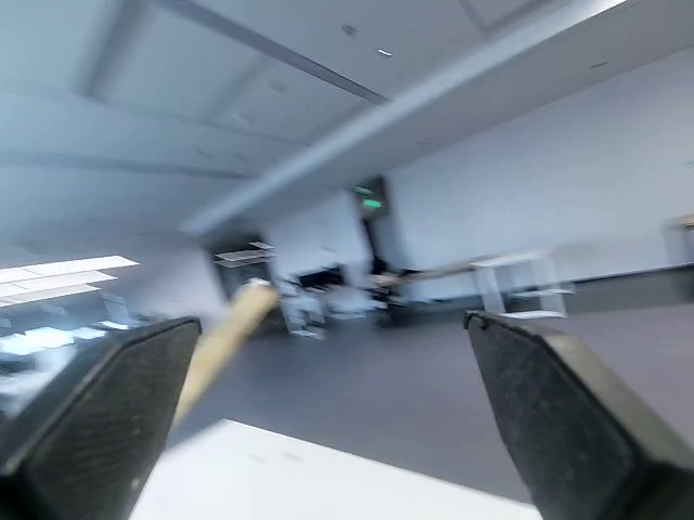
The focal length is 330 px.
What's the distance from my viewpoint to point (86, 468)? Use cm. It's 5.4 centimetres away.
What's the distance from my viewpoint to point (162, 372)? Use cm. It's 7.6 centimetres away.
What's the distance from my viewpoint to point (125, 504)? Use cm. It's 6.3 centimetres away.
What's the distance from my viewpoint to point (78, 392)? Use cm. It's 5.5 centimetres away.
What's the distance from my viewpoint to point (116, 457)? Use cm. It's 6.0 centimetres away.
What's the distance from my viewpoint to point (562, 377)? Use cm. It's 6.1 centimetres away.
